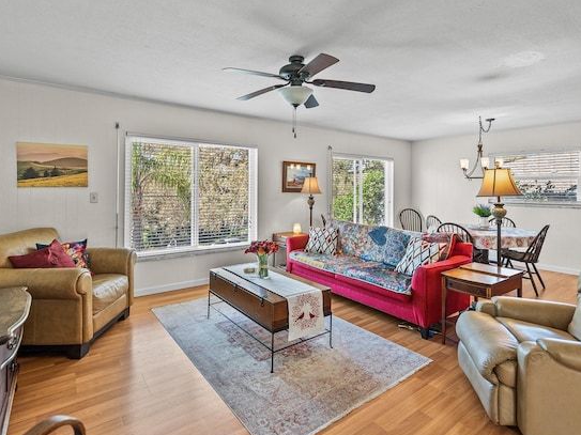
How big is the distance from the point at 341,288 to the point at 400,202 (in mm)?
4090

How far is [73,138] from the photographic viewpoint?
11.3ft

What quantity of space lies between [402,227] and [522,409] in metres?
5.71

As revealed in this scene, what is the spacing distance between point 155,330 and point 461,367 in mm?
2607

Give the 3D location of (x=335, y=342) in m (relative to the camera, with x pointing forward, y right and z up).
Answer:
(2.89, 0.39, -1.10)

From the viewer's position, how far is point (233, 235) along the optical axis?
4.79 meters

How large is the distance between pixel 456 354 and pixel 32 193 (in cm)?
432

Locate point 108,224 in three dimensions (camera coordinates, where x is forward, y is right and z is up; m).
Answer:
(3.73, -2.15, -0.08)

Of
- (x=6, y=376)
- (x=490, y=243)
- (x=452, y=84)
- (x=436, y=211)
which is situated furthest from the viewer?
(x=436, y=211)

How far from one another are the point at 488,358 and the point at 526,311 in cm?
76

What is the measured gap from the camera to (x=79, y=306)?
8.16 feet

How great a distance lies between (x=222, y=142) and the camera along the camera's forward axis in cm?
451

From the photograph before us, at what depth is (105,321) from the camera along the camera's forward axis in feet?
9.37

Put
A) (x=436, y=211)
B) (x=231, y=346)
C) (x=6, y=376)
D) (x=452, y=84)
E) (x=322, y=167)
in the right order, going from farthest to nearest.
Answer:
(x=436, y=211)
(x=322, y=167)
(x=452, y=84)
(x=231, y=346)
(x=6, y=376)

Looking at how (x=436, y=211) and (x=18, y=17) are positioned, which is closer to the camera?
(x=18, y=17)

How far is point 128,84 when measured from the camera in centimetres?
332

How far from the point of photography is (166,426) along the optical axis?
1.87 meters

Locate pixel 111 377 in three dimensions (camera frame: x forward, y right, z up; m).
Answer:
(2.33, -1.29, -1.15)

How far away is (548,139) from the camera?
5.38 meters

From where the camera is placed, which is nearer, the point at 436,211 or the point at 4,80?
the point at 4,80

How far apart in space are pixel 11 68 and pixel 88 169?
1135mm

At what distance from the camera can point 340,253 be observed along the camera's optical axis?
4.39 m

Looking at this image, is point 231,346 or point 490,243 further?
point 490,243
